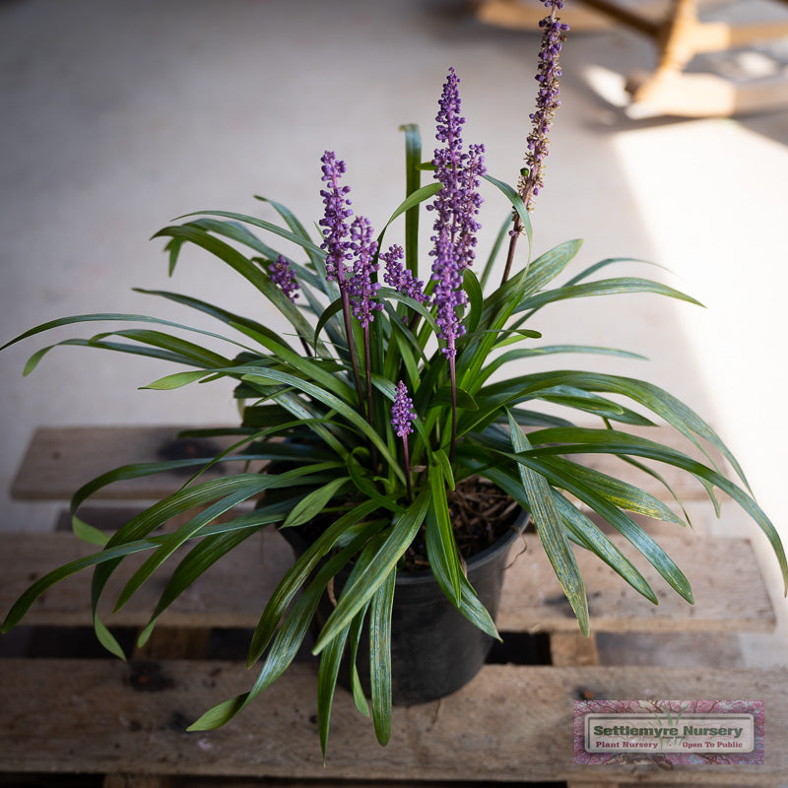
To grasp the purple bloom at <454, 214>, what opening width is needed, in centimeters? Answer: 3.3cm
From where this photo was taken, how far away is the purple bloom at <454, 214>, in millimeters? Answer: 852mm
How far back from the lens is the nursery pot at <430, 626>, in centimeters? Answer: 99.6cm
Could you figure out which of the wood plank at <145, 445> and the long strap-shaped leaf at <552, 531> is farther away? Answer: the wood plank
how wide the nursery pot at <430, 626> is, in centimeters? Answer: 20.0cm
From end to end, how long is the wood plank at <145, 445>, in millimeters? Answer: 675mm
